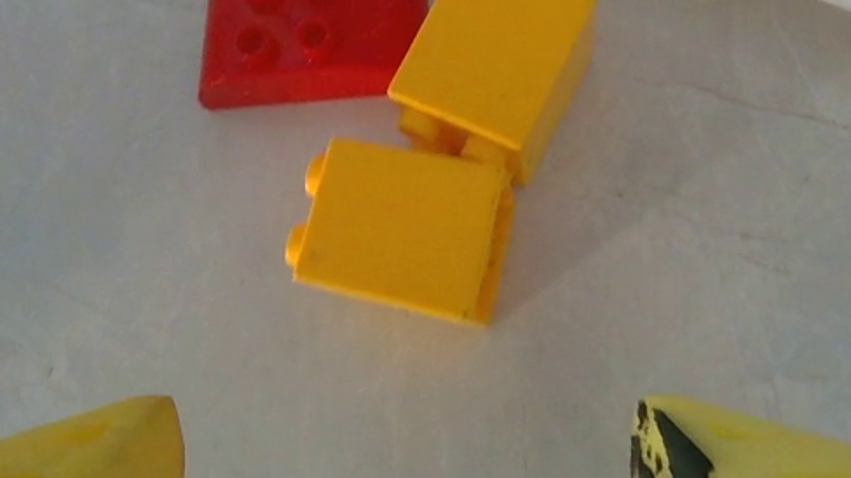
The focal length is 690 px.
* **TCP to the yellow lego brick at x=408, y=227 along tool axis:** 5.2 centimeters
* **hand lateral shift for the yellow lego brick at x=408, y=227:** right: 0.1 centimeters
